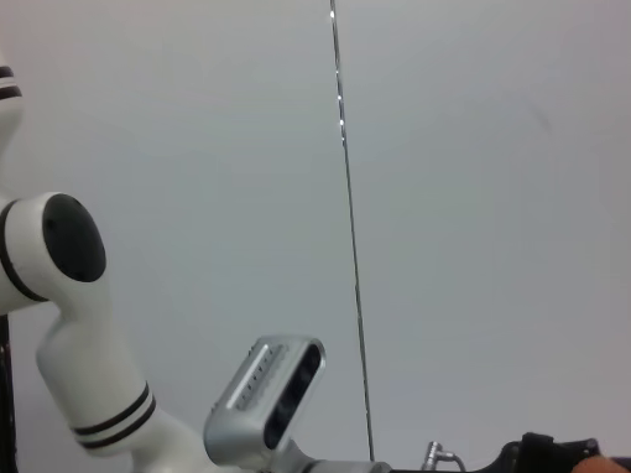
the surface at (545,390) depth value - 87.7 cm
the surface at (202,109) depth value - 85.4 cm
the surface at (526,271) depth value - 88.1 cm
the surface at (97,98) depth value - 84.6 cm
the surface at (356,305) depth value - 86.5 cm
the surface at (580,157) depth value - 88.6 cm
